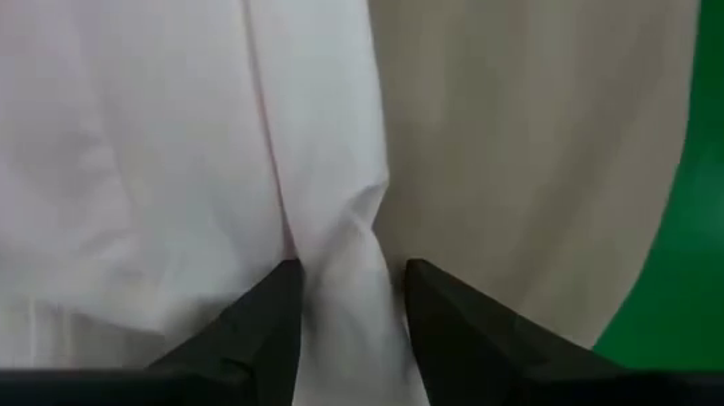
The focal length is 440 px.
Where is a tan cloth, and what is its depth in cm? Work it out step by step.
Pixel: (534, 58)
Opposite edges: (390, 158), (677, 158)
Span in pixels = 677 - 390 = 287 px
Physical span ≈ 7.2 cm
Depth = focal length · physical span / span in pixels = 440 · 7.2 / 287 = 11.0 cm
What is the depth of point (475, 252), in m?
0.11
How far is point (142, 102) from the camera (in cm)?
9.4
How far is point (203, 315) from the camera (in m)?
0.10
